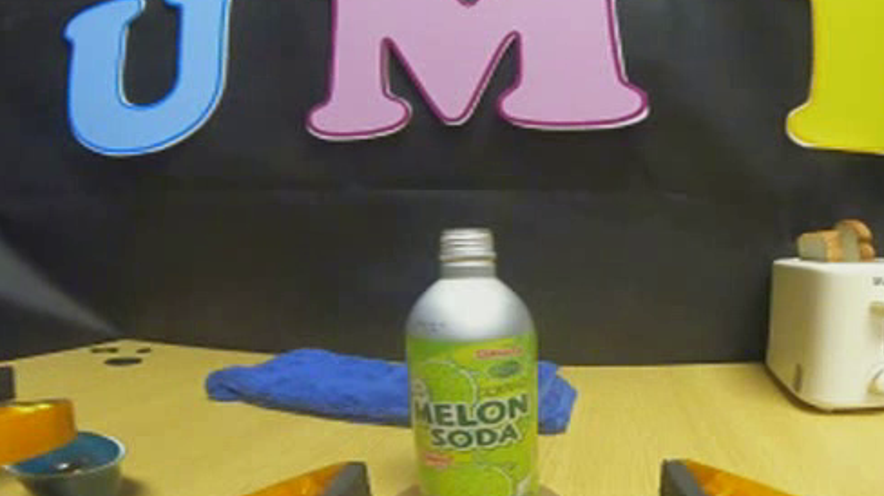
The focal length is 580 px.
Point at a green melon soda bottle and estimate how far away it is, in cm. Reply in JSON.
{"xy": [468, 317], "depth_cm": 28.2}
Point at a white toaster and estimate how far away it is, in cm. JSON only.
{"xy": [854, 308], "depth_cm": 46.1}
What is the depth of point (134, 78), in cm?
61.3
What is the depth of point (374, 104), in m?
0.627
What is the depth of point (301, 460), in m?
0.392
